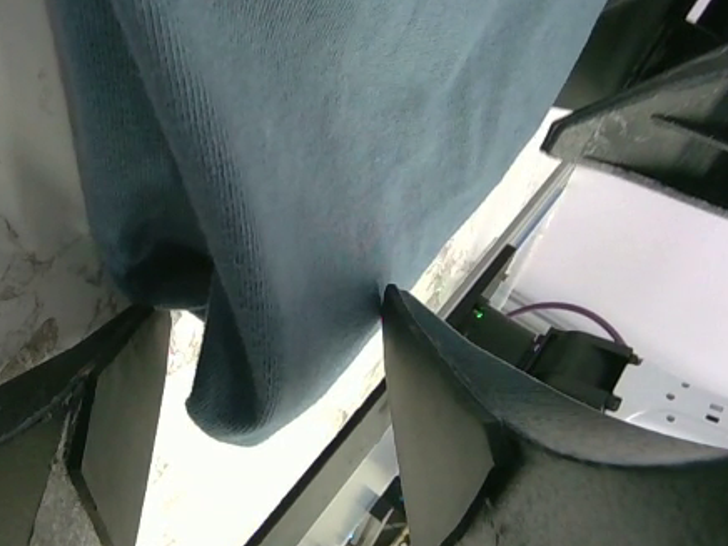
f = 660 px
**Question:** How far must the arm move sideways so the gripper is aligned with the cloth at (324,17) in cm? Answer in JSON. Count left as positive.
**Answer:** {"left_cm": -0.8}

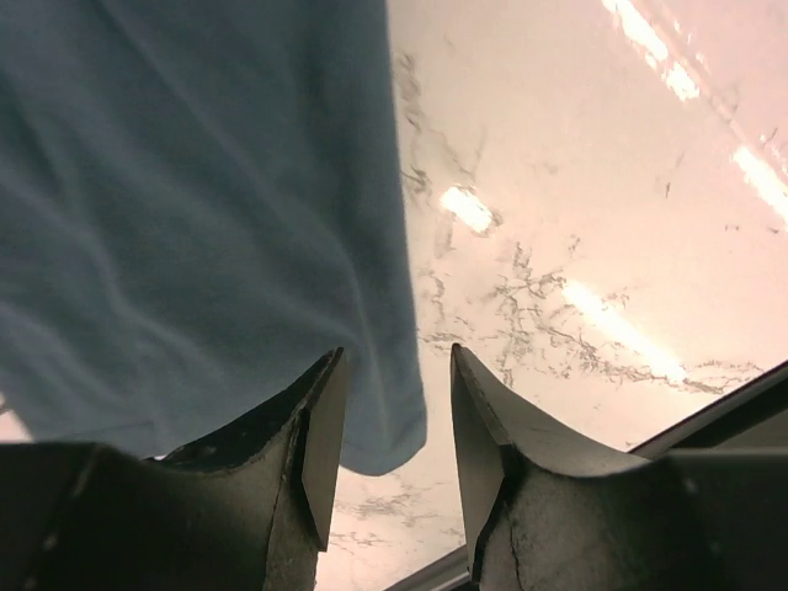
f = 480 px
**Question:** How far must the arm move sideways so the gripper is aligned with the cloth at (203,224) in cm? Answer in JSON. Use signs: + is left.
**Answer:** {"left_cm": 7.2}

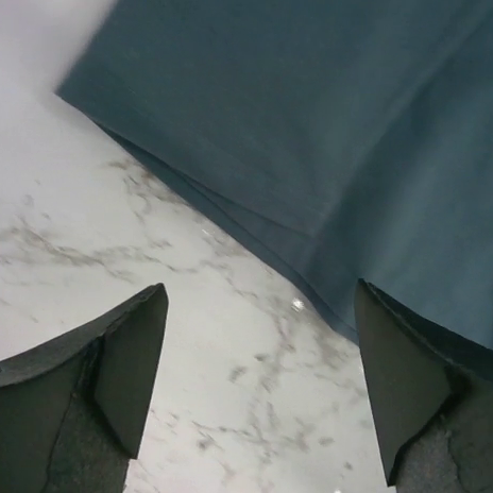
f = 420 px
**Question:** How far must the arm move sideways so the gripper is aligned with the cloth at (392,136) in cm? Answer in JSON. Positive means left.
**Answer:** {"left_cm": -7.2}

